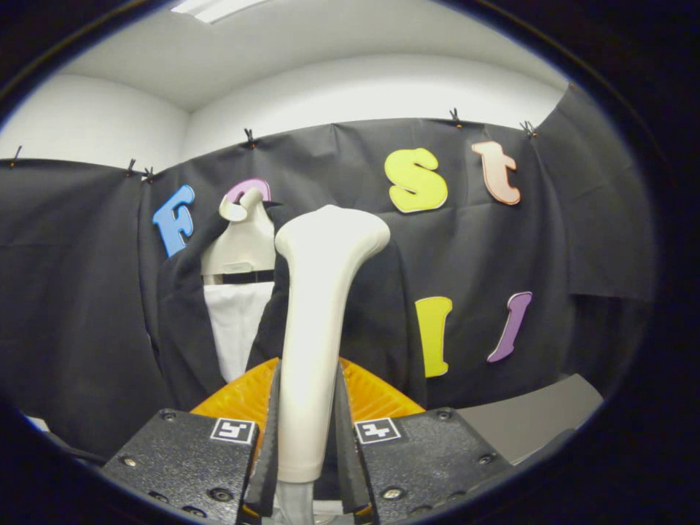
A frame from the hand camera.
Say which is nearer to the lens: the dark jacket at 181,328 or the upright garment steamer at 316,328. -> The upright garment steamer
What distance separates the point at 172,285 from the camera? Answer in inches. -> 10 inches
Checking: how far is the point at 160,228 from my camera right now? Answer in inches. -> 29 inches
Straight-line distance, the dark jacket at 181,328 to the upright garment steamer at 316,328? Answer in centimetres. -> 25 centimetres
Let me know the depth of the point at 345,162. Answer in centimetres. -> 69 centimetres
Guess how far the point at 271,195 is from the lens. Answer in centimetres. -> 74 centimetres
